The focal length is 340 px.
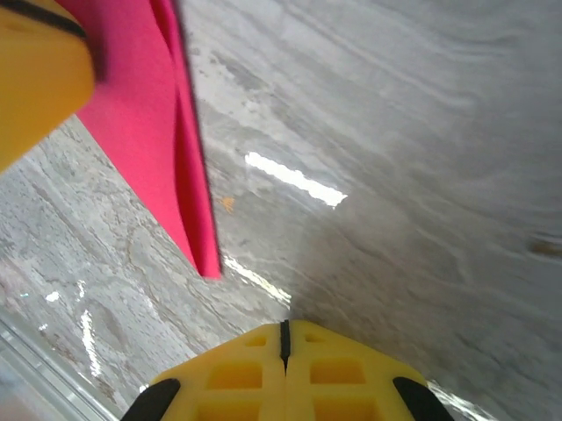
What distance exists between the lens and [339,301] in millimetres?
84

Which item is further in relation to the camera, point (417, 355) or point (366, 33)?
point (417, 355)

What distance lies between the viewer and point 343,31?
6.0cm

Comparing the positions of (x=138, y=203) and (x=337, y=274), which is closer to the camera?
(x=337, y=274)

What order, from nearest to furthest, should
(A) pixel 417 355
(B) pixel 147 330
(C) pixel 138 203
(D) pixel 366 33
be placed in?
(D) pixel 366 33, (A) pixel 417 355, (C) pixel 138 203, (B) pixel 147 330

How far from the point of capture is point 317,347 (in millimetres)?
75

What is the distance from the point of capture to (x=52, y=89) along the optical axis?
0.079 metres

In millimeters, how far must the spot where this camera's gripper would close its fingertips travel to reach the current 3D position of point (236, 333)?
24

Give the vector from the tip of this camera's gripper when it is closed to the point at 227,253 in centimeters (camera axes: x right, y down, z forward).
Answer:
(-1.6, -2.3, 0.4)

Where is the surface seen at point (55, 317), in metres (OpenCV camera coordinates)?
(-0.128, 0.061, 0.192)

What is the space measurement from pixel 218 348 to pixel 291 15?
7.0cm

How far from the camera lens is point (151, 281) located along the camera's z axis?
0.408 ft

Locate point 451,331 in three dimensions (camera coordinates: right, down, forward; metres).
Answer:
(0.036, 0.025, 0.071)

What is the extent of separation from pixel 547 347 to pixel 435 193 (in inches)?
1.40

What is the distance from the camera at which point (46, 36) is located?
0.244ft

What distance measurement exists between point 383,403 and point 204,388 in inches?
1.24

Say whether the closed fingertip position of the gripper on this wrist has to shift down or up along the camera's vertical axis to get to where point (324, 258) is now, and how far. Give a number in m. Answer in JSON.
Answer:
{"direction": "up", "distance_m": 0.024}

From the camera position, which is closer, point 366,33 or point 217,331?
point 366,33

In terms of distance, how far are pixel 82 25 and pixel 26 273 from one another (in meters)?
0.157

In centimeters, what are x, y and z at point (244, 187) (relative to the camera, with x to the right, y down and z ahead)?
(-0.9, -0.6, 8.5)

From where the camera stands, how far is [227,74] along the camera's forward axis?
0.245 feet

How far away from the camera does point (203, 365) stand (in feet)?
0.227

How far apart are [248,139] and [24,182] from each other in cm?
12.3

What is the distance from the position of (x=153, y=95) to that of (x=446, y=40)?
6.7cm

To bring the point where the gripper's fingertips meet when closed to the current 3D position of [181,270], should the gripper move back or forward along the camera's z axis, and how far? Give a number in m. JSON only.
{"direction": "forward", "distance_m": 0.019}

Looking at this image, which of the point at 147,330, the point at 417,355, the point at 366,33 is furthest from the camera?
the point at 147,330

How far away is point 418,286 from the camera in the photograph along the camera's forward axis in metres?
0.071
